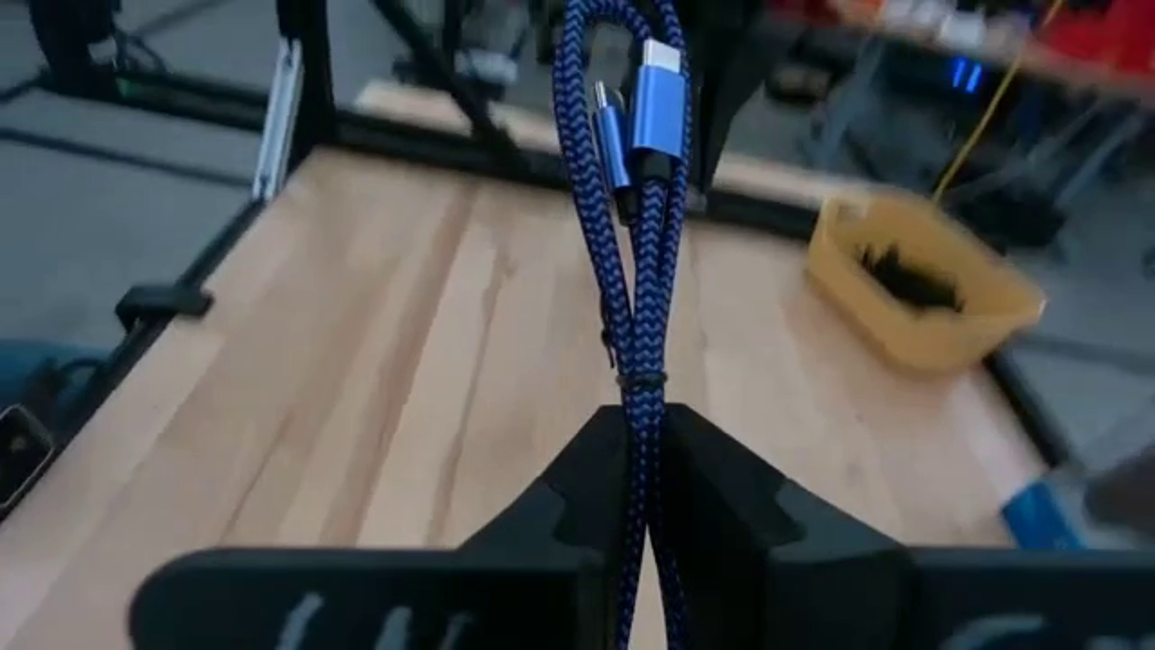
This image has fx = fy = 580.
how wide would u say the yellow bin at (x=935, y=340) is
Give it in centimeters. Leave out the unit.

20.3

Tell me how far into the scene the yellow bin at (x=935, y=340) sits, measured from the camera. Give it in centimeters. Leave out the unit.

50.3

